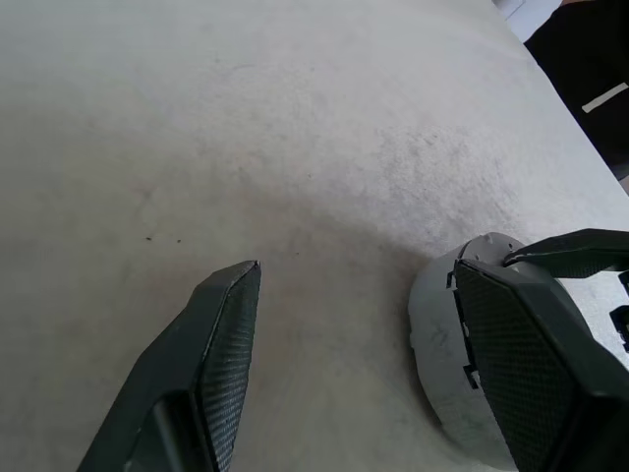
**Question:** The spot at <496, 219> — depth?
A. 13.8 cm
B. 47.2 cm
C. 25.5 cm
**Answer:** C. 25.5 cm

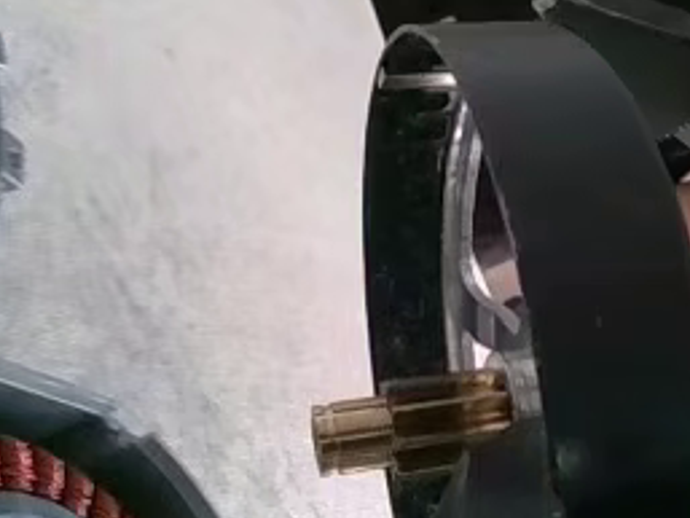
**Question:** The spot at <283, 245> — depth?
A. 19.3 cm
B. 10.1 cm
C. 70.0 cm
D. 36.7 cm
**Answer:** D. 36.7 cm

